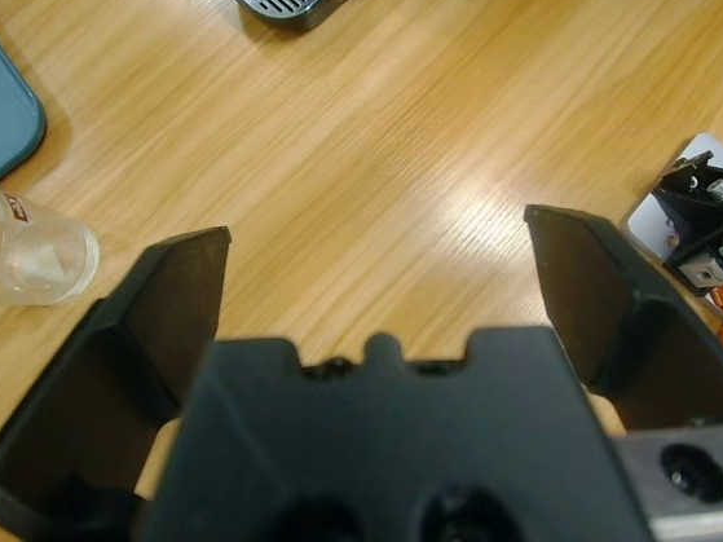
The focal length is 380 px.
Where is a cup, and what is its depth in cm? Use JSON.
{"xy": [17, 254], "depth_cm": 20.9}
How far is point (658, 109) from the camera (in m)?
0.31
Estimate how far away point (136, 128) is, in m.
0.29
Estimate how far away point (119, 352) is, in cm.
7.6
